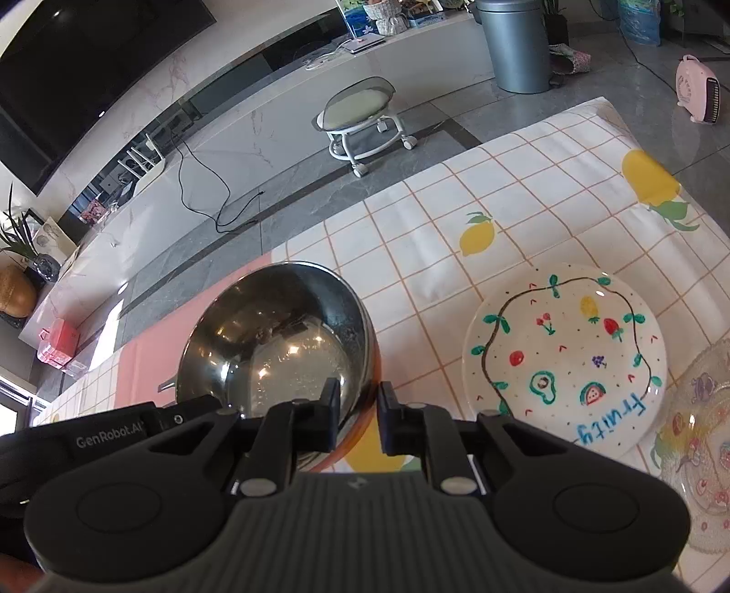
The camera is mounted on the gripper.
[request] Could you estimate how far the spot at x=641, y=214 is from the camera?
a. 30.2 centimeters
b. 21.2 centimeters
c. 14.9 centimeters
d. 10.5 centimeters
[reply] b
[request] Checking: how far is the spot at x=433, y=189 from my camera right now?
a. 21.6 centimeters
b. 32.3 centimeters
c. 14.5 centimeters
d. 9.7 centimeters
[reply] b
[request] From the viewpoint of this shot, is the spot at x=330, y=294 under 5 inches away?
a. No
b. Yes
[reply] a
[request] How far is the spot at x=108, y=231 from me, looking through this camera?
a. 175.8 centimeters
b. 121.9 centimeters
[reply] b
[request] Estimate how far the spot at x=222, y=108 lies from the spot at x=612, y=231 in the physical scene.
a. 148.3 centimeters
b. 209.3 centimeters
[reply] a
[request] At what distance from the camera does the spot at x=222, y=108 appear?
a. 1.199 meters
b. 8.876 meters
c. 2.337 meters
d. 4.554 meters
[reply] a
